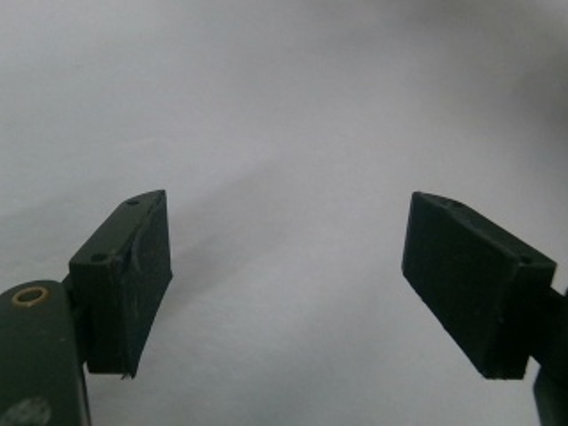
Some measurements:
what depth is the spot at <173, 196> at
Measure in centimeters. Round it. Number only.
14

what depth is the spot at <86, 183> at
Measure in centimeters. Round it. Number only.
13

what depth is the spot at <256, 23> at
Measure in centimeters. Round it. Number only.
19

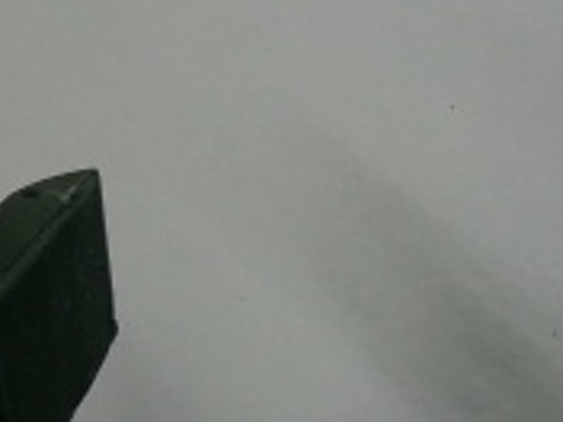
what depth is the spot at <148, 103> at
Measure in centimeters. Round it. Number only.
19

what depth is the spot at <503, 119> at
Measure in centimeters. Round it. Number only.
16

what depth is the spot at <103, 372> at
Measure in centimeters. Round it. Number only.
16

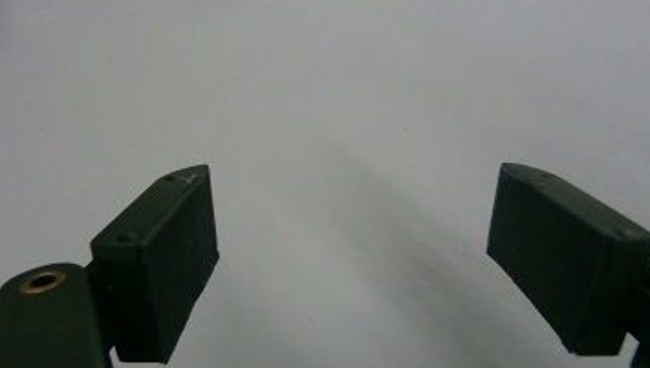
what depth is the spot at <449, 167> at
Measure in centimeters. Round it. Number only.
16

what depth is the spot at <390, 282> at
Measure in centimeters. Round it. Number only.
14

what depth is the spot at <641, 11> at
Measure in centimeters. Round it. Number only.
17

